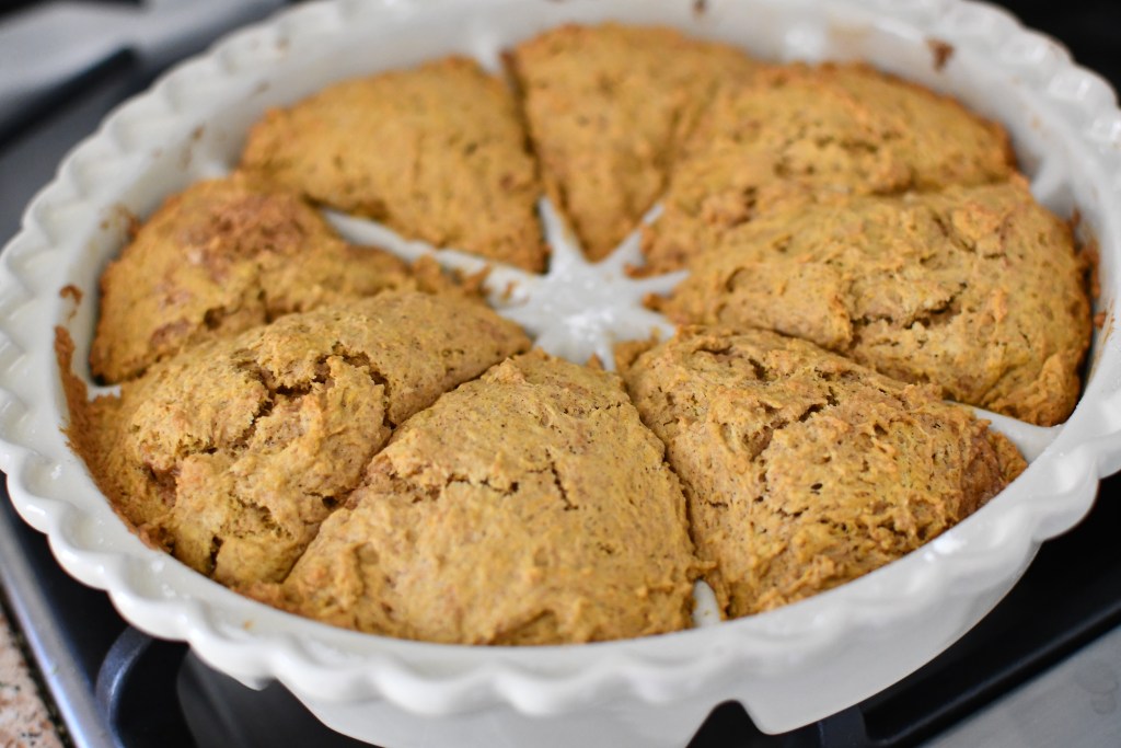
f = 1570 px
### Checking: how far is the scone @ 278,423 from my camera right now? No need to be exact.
37 cm.

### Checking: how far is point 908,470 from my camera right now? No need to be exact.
35 cm.

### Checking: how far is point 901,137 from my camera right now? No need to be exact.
43 cm.

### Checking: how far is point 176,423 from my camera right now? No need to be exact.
37 cm.

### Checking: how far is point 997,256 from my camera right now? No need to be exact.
39 cm.

